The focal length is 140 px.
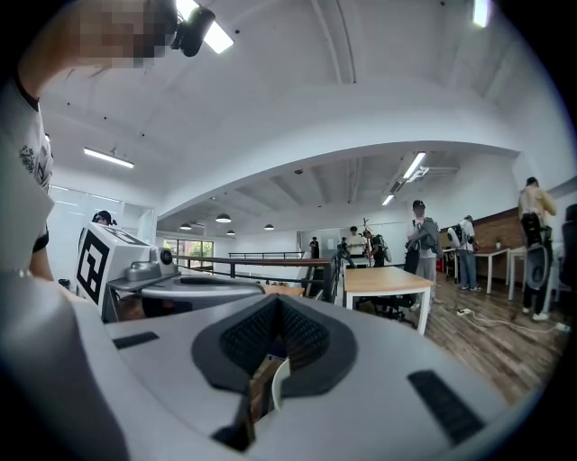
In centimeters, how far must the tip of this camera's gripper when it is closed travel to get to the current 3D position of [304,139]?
166.7

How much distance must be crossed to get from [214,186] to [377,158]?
363.6cm

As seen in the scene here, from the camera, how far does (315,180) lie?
3.998m

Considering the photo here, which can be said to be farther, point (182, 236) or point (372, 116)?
point (182, 236)

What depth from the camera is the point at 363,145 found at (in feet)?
3.482

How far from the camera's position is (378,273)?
4.612ft

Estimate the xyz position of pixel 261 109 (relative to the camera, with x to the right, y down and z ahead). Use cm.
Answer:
(-33.3, -189.1, 170.1)

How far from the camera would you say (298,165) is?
56.18 inches

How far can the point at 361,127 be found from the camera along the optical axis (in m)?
1.081

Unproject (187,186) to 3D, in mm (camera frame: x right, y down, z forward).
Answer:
(-1900, -868, 2330)

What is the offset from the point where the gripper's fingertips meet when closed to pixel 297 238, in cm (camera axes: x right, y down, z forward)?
(57.9, 28.1, 552.8)

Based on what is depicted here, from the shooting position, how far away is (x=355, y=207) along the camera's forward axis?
5285 mm

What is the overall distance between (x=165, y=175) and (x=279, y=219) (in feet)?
15.314

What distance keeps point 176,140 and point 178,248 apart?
485.6 centimetres

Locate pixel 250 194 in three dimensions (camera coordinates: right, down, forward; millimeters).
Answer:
(-1176, -1288, 4681)

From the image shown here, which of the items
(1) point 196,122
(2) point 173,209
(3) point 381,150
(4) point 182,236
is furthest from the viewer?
(4) point 182,236

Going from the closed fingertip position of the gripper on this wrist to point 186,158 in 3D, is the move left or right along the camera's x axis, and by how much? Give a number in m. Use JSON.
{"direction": "left", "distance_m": 2.289}

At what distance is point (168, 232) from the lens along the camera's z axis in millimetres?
4746

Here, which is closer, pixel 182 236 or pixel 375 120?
pixel 375 120

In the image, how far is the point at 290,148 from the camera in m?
1.411

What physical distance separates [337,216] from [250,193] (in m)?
3.631

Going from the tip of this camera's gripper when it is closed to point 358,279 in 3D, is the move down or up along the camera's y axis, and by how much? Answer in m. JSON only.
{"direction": "down", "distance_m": 0.457}

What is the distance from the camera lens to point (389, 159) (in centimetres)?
269.4

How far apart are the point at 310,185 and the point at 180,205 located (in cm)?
369.1

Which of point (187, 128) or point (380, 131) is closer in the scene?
point (380, 131)

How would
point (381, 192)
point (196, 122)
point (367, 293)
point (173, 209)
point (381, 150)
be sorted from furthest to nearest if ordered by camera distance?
point (381, 192)
point (173, 209)
point (196, 122)
point (381, 150)
point (367, 293)

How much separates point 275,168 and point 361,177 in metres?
3.437
